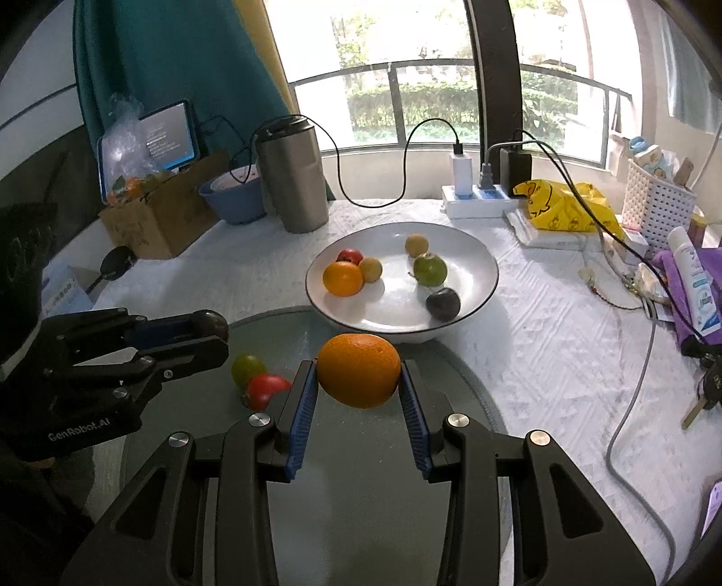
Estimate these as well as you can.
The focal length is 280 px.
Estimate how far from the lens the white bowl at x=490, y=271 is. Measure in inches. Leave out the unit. 8.9
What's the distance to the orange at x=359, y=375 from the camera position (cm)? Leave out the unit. 10.4
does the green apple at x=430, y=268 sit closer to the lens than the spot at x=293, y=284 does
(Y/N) Y
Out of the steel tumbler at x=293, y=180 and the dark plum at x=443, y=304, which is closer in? dark plum
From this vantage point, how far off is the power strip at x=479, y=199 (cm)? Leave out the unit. 34.4
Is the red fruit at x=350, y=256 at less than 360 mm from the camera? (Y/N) Y
